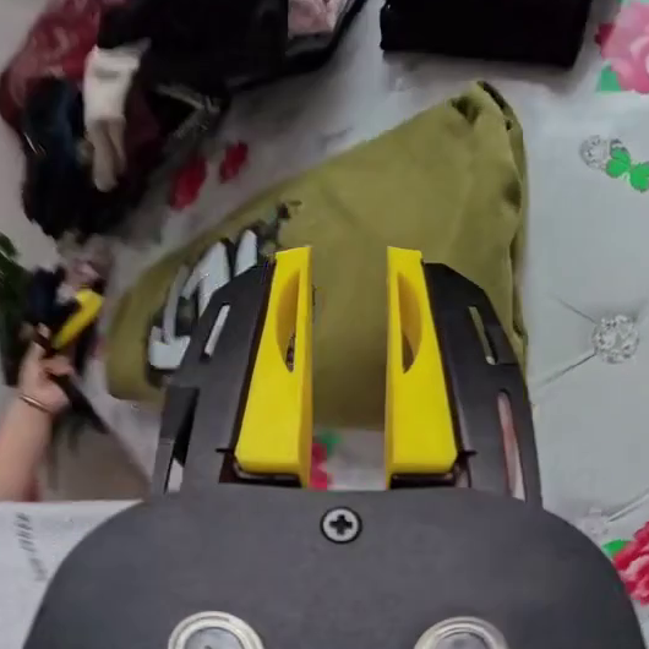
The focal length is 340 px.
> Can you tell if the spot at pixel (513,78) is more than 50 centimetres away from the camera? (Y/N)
N
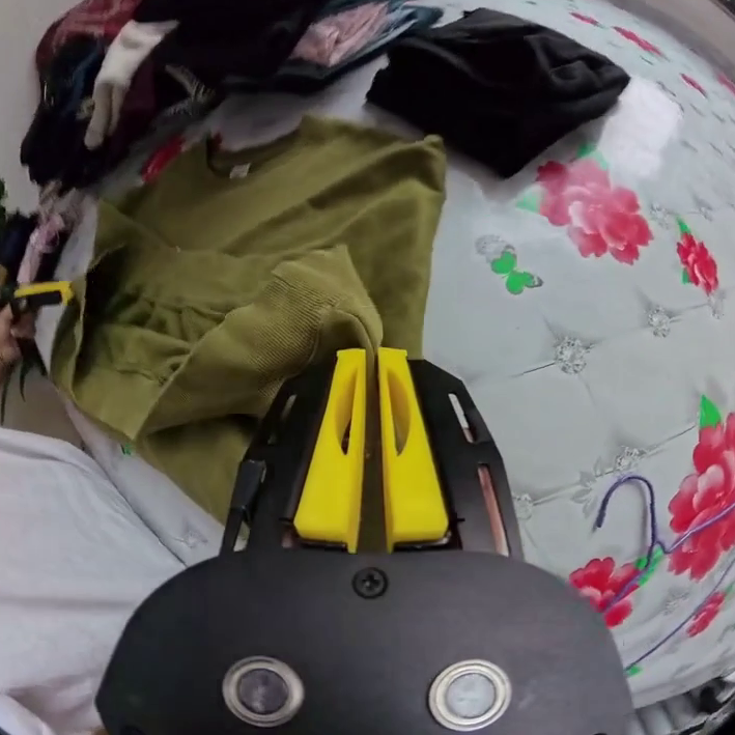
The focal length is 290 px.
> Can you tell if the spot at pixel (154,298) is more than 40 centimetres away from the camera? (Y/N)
N
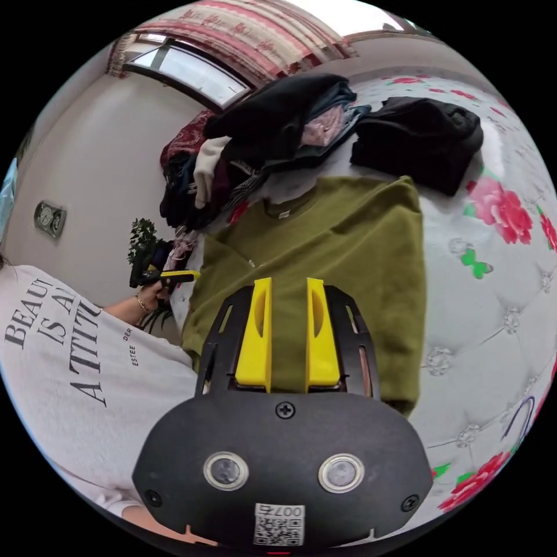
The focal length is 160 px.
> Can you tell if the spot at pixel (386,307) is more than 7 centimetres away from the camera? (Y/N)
Y
